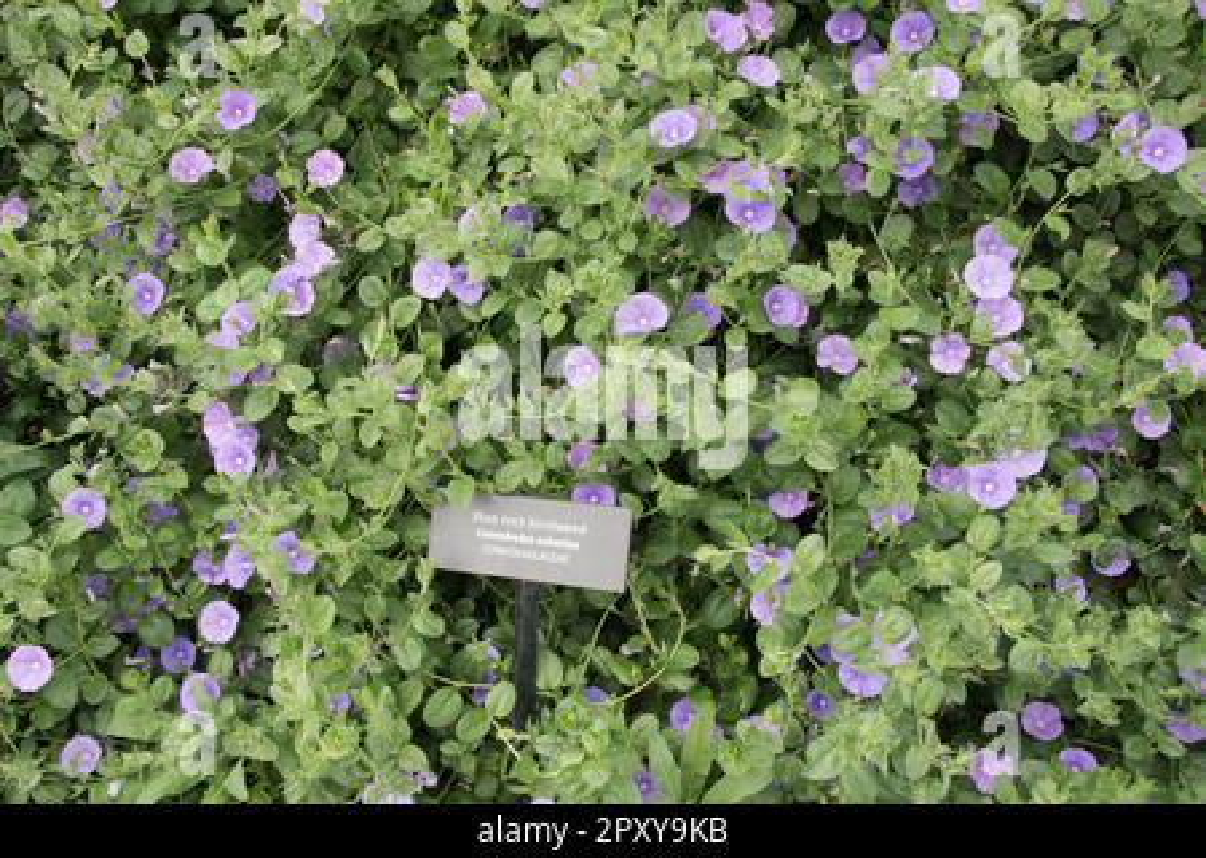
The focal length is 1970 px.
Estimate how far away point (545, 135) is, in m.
1.075
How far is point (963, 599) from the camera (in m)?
0.977
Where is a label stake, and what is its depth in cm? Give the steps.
Location: (523, 652)
Edges: (521, 727), (526, 583)
Apparent span = √((526 − 521)² + (727 − 583)²) = 144 px
Actual span ≈ 7.5 cm
Distance = focal length × actual span / apparent span = 1970 × 7.5 / 144 = 102.6 cm
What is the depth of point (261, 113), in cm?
117.7
